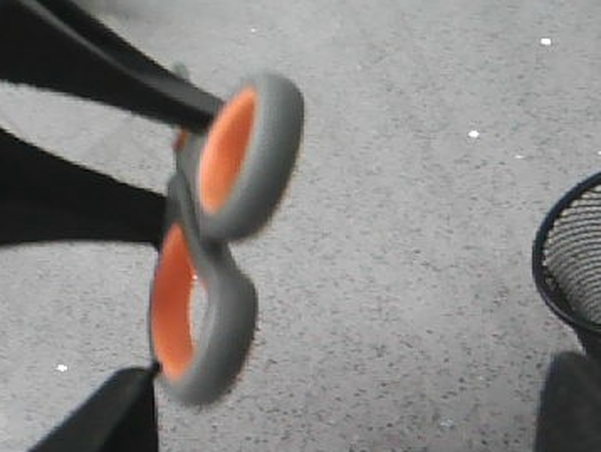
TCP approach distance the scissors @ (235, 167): 76 mm
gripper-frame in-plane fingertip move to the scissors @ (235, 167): left: 26 mm; up: 12 mm
